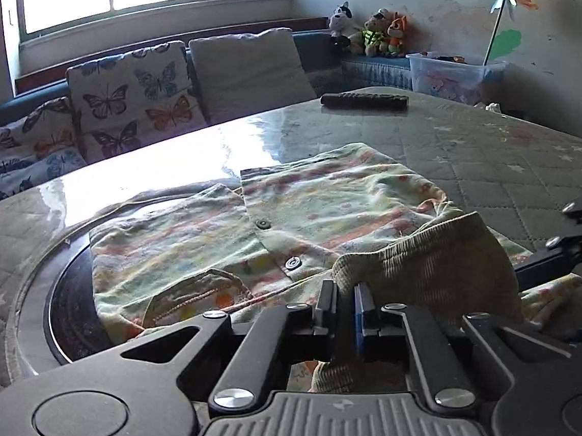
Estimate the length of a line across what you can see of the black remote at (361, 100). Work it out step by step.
True span ≈ 16.7 cm
Edges: (320, 99), (407, 102)
Apparent span = sqrt((407 - 320)^2 + (102 - 99)^2) = 87 px
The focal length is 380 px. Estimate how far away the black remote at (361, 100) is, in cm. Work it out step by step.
Depth = focal length * true span / apparent span = 380 * 16.7 / 87 = 72.9 cm
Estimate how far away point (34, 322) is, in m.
0.22
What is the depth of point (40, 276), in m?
0.27
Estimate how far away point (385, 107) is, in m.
0.69
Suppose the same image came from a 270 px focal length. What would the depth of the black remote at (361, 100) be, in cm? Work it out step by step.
Depth = focal length * true span / apparent span = 270 * 16.7 / 87 = 51.8 cm
